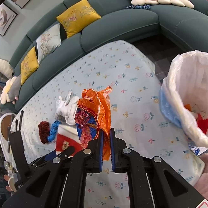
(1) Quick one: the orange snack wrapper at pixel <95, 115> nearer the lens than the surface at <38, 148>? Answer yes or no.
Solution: yes
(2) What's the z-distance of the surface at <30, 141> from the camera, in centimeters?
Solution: 36.6
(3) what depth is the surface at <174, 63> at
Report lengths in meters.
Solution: 0.174
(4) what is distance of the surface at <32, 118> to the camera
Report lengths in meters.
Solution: 0.436
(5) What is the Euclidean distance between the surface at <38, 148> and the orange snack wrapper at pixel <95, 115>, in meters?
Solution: 0.368
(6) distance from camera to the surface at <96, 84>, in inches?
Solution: 11.7
